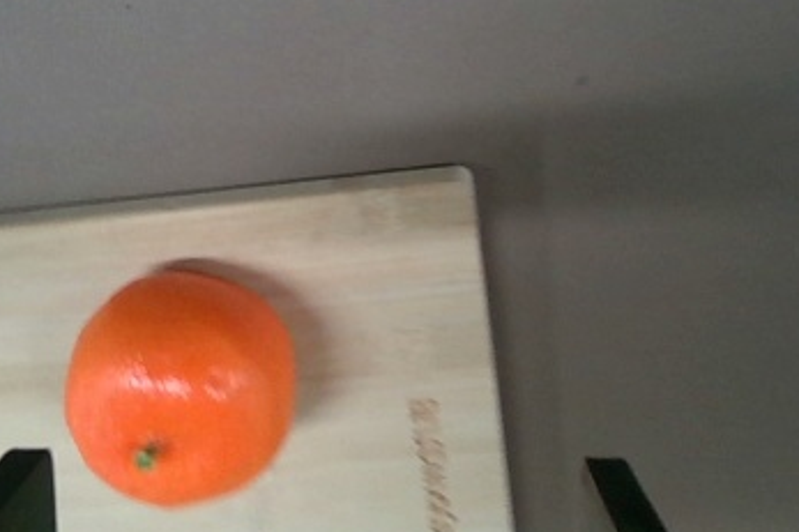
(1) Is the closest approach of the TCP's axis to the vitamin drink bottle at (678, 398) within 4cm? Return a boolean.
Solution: I can't tell, because I don't see any vitamin drink bottle.
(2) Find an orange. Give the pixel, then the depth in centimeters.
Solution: (185, 385), 27.0cm
